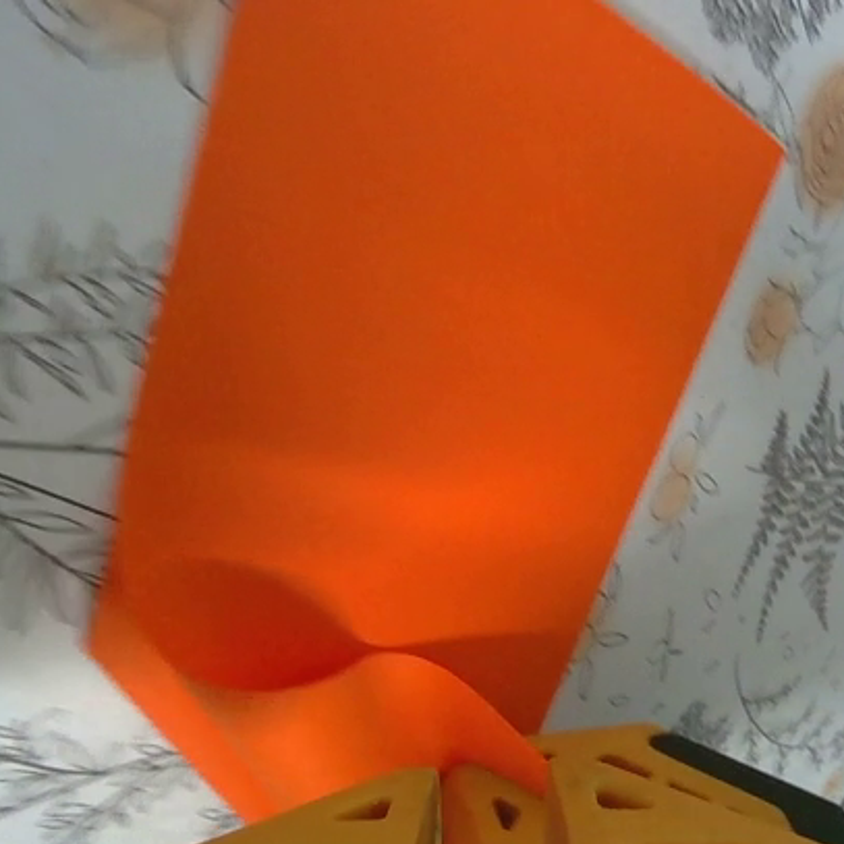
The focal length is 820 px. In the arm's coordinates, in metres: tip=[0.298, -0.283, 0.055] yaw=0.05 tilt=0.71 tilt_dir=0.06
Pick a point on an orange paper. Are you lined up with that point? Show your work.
Orange paper: pixel (469, 212)
Going straight down, the gripper lands at: (302, 638)
Error right in the picture ≈ 0.033 m
Error up in the picture ≈ 0.059 m
Picture right, in the arm's axes = (cos(yaw), sin(yaw)) = (cos(0.05), sin(0.05)) = (0.999, 0.050)
Picture up, in the arm's axes = (-sin(yaw), cos(yaw)) = (-0.050, 0.999)
Move = error right · picture right + error up · picture up = 0.033 · (0.999, 0.050) + 0.059 · (-0.050, 0.999) = (0.030, 0.061) m
Goal = tip + move = (0.298, -0.283) + (0.030, 0.061) = (0.328, -0.222) m
Length of the move = √(0.030² + 0.061²) = 0.068 m
Lined up (within 0.02 m)? 0.068 ≥ 0.02, so no
